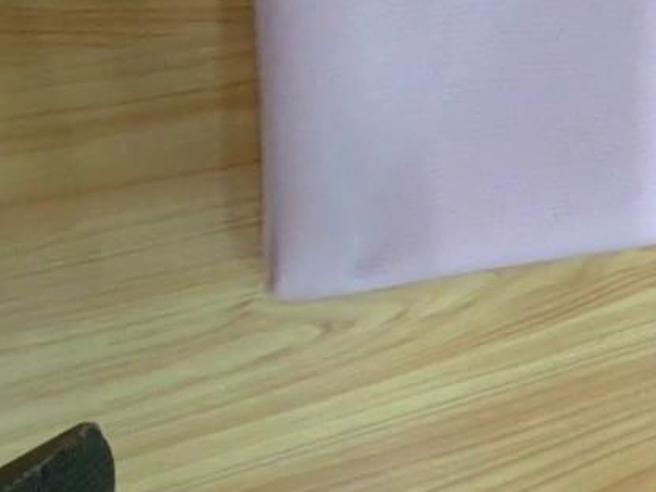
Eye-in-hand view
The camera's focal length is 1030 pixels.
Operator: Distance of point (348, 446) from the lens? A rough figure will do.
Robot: 21 centimeters
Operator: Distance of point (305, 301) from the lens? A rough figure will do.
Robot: 19 centimeters
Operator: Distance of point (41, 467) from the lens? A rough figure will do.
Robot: 13 centimeters
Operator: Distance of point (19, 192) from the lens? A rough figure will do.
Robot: 17 centimeters
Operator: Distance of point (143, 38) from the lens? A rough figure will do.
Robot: 16 centimeters
